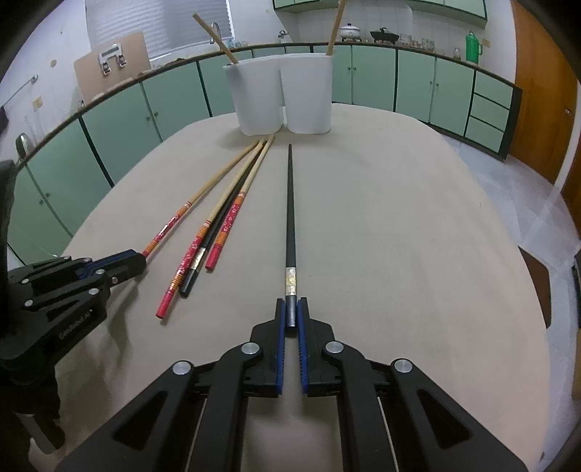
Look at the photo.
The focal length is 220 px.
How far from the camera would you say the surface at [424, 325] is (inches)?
4.3

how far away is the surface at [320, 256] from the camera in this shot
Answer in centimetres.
15.0

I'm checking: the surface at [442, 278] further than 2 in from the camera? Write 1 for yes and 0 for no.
1

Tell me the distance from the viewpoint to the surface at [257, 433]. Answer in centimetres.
8.1

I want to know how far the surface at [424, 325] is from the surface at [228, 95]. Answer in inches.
72.4

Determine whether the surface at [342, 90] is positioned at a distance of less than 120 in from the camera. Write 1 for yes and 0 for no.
1

